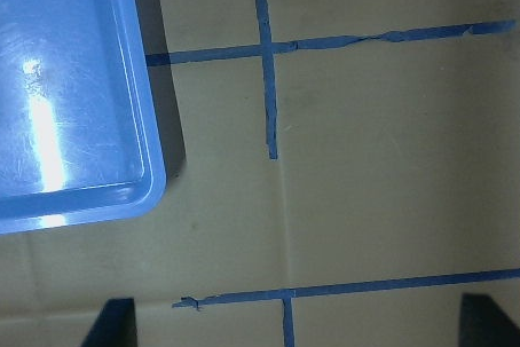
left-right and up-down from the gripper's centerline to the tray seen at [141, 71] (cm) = left by 10.8 and up by 6.8
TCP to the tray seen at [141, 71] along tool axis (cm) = 28.8
